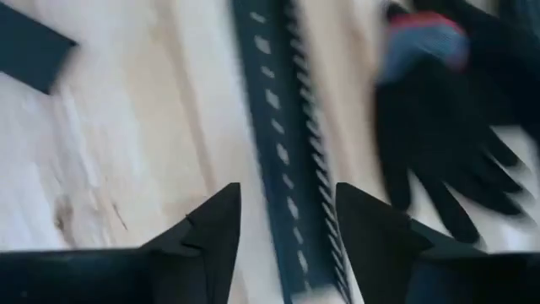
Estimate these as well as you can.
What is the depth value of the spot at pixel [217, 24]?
About 24.0 cm from the camera.
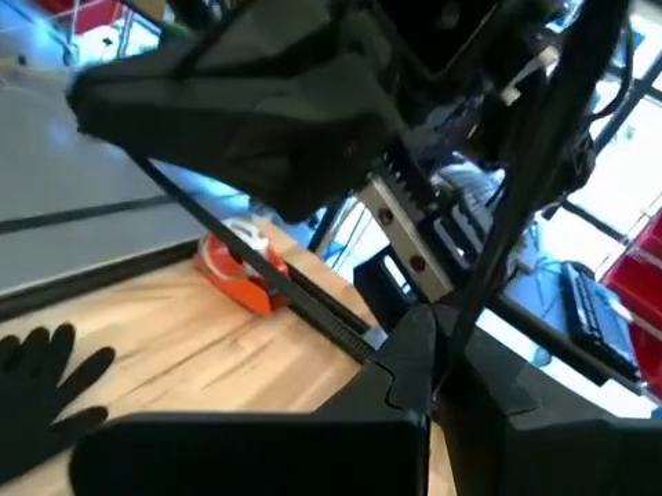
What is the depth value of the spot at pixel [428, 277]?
About 16.5 cm from the camera.
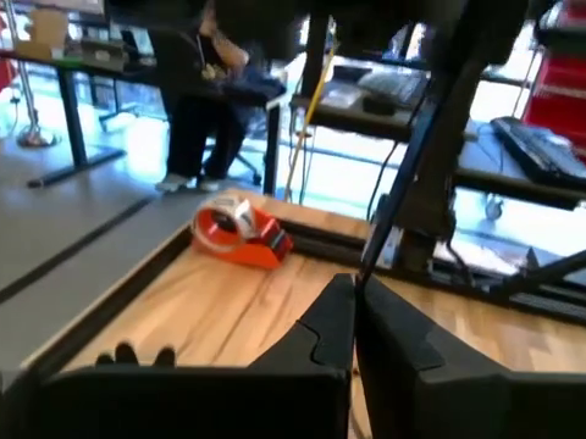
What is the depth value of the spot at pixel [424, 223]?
About 57.9 cm from the camera.
